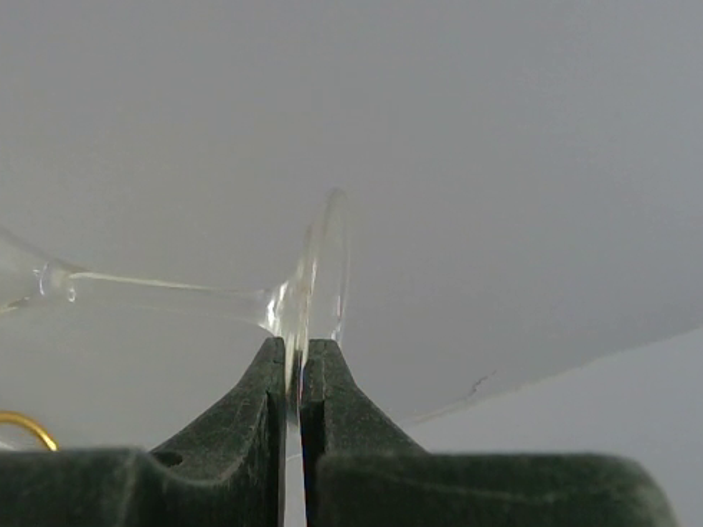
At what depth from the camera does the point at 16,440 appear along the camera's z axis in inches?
19.66

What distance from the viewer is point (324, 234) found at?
0.363m

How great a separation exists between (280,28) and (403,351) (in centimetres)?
27.9

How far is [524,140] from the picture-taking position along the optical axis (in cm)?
33.6

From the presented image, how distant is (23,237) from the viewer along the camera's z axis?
0.346 m

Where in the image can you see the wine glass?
(152, 286)

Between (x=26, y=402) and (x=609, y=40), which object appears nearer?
(x=609, y=40)

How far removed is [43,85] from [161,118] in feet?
0.195

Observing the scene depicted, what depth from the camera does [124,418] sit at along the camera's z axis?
1.650 feet

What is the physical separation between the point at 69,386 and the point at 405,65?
37.2 cm

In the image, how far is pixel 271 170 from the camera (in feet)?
1.090

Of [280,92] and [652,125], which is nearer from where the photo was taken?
[280,92]

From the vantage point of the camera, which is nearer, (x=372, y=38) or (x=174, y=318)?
(x=372, y=38)

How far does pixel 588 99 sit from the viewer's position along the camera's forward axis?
1.053ft

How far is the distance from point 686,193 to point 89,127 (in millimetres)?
368

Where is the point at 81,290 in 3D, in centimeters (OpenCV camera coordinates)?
(-18.7, 1.9, 38.1)

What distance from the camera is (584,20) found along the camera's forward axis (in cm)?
29.0

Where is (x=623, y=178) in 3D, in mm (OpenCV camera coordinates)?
(170, -53, 362)
